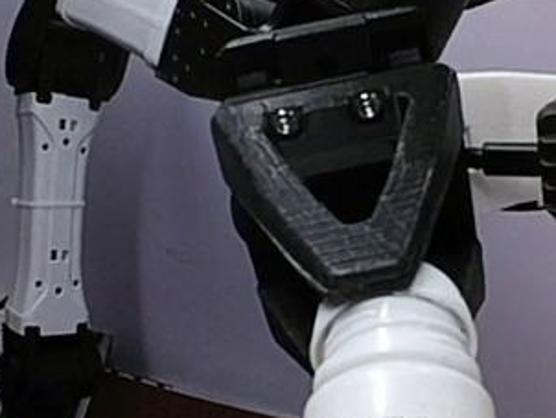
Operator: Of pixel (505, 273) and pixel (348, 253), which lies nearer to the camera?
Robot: pixel (348, 253)
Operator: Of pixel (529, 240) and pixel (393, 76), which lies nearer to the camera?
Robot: pixel (393, 76)
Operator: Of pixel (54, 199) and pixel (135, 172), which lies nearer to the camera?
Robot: pixel (54, 199)
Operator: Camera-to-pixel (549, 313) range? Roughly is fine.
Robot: 0.78 m
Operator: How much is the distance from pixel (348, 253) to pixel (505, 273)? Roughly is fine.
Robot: 0.71 m
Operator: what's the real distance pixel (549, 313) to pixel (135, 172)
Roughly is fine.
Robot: 0.56 m
